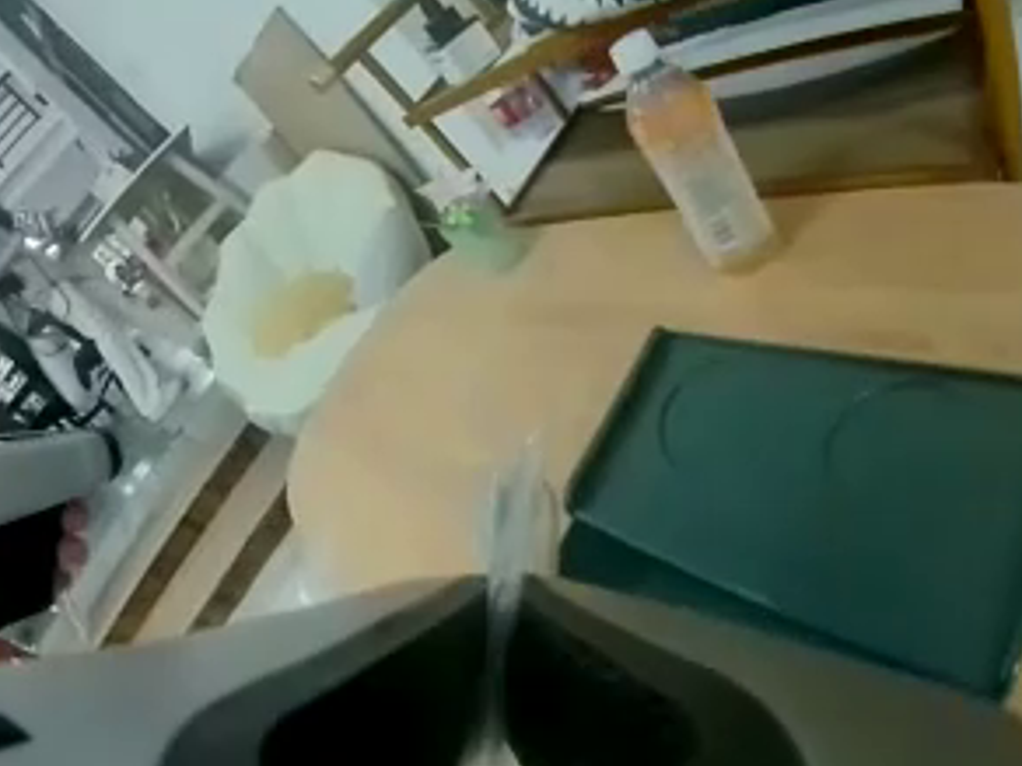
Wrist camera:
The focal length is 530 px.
> Guess how far the bottle at 691,155 is from the lens. (in mm)
Approximately 369 mm
> Do you know how wide the bottle at 691,155 is in mm?
Approximately 65 mm
> Depth reading at the dark green box at 831,484 in mm?
Approximately 238 mm
